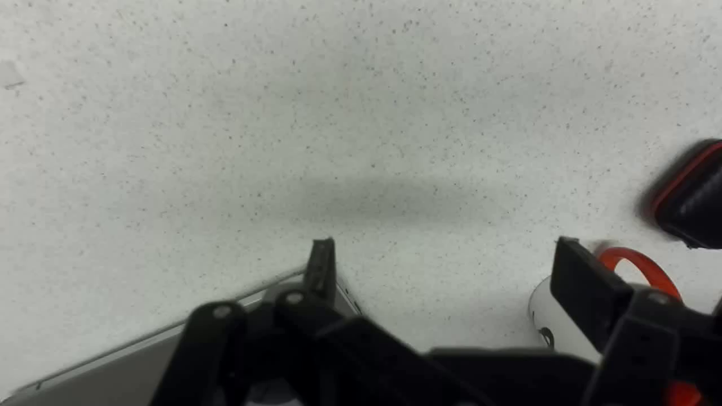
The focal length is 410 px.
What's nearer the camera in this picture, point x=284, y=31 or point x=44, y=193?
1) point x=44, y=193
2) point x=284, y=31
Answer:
2
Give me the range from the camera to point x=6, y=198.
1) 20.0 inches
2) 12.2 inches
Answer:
2
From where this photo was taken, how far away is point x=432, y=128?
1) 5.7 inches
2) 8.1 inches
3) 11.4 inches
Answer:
3
